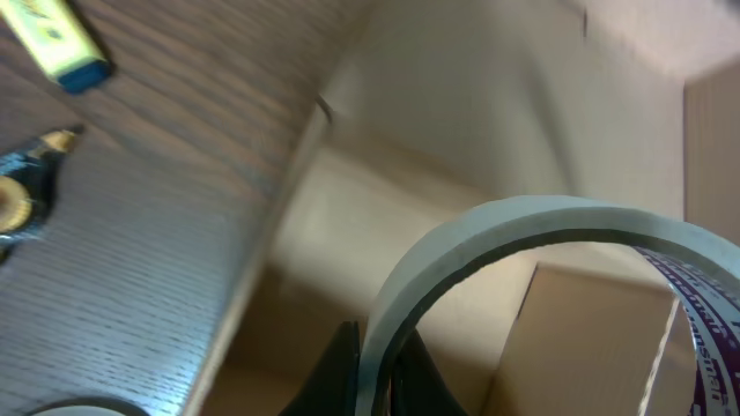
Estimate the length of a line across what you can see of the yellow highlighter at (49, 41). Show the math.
Physical size ≈ 2.8 cm
Edges: (32, 54), (79, 20)
Size in the image = √((79 - 32)² + (54 - 20)²) = 58 px
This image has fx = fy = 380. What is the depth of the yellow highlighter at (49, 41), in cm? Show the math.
Distance from the camera = focal length · physical size / size in the image = 380 · 2.8 / 58 = 18.3 cm
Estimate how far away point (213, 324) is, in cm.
21.5
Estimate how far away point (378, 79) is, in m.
0.239
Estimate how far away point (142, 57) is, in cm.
20.4
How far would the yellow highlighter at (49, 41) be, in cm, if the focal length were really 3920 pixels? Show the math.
Distance from the camera = focal length · physical size / size in the image = 3920 · 2.8 / 58 = 189.2 cm
